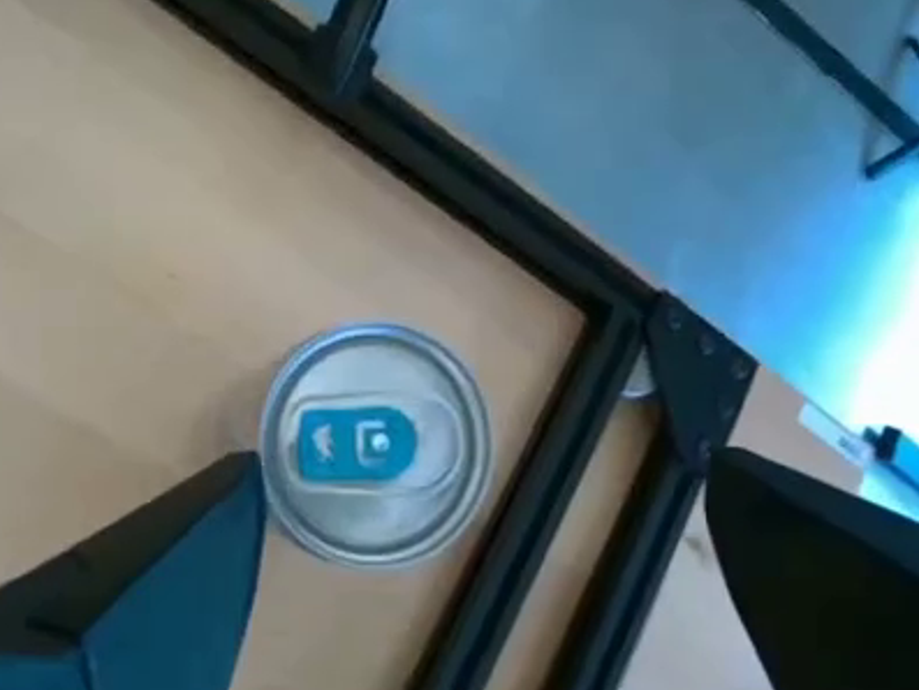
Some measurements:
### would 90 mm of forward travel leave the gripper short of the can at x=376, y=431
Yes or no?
no

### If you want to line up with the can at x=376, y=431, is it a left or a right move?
My answer: left.

